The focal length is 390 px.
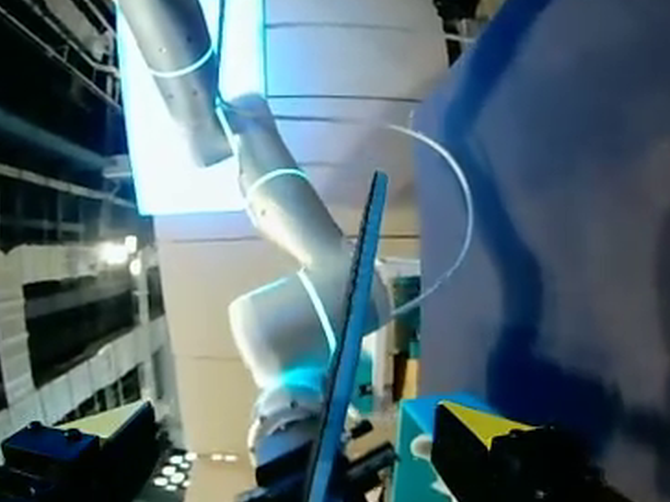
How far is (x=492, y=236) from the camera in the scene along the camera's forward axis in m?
0.62

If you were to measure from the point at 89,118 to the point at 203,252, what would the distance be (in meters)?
4.74

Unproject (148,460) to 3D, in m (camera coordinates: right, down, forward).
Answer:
(-0.052, 0.061, 0.091)

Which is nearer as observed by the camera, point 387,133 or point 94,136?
point 387,133

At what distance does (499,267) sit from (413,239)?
172.5cm

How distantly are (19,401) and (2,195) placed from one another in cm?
272.1

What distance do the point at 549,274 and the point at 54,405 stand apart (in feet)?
19.96

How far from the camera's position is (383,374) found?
1828 millimetres

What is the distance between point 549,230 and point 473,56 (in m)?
0.36

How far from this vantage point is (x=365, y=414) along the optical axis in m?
1.81

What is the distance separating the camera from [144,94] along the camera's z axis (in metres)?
1.46

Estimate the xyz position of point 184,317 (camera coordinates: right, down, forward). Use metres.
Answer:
(-0.928, 0.413, 2.272)

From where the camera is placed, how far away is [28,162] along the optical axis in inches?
153.79

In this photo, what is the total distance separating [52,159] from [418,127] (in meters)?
5.48

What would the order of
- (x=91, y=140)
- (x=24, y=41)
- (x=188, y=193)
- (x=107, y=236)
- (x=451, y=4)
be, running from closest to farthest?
1. (x=188, y=193)
2. (x=451, y=4)
3. (x=24, y=41)
4. (x=91, y=140)
5. (x=107, y=236)

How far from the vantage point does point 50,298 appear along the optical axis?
4382 mm

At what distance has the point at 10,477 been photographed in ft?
0.15

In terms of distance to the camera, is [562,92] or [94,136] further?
[94,136]

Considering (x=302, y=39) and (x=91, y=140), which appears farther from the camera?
(x=91, y=140)

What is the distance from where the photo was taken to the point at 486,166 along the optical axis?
2.050ft

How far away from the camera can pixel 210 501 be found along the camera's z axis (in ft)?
7.18

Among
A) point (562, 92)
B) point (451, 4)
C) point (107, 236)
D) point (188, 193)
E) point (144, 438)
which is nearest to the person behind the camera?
point (144, 438)

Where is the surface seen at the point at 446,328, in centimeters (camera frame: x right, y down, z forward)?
(24.5, 16.6, 81.6)
